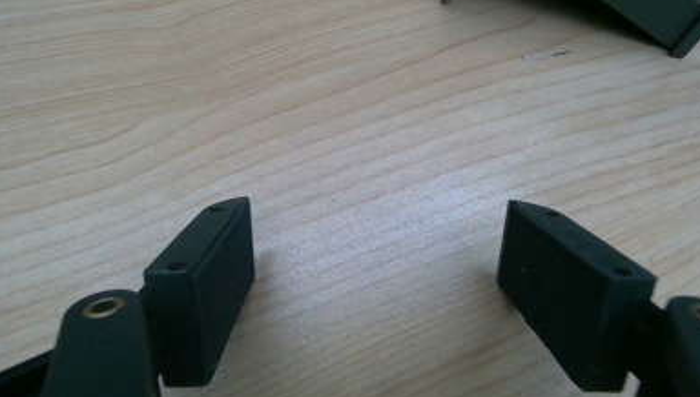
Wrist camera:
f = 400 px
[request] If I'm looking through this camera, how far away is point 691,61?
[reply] 0.156 m.
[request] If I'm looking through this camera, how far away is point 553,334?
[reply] 0.076 m.
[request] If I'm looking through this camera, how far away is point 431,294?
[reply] 0.108 m.
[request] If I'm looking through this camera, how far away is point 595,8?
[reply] 0.172 m.
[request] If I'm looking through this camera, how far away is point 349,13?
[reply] 0.165 m.
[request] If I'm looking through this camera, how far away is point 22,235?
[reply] 0.111 m.
